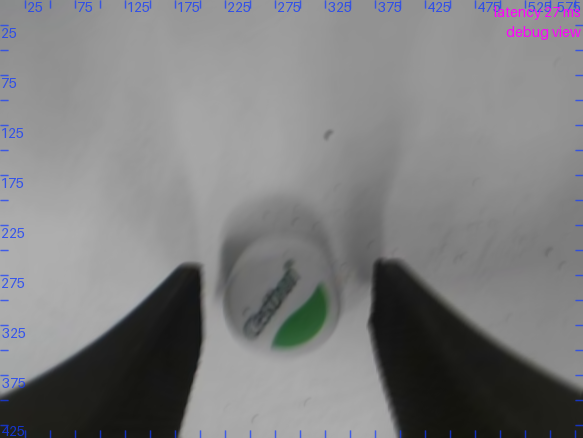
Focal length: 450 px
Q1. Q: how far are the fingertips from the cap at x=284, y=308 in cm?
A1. 0.9 centimeters

